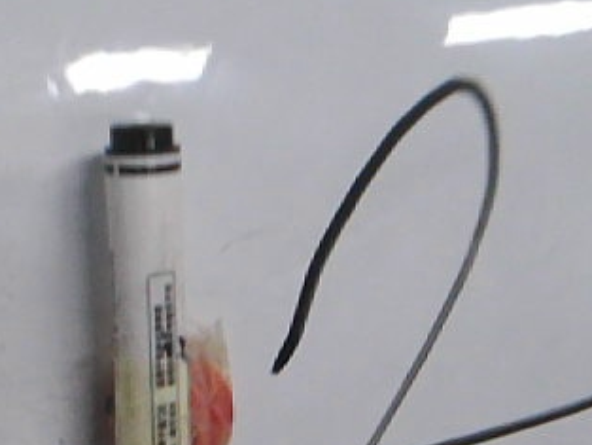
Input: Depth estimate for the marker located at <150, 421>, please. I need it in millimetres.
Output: Approximately 185 millimetres
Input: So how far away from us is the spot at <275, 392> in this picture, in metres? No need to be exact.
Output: Approximately 0.22 metres
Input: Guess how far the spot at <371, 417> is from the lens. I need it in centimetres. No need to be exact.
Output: Approximately 24 centimetres
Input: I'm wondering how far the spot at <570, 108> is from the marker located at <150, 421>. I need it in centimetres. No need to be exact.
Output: Approximately 13 centimetres
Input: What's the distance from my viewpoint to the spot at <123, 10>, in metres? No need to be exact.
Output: Approximately 0.18 metres
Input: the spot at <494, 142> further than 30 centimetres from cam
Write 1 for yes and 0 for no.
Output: 0
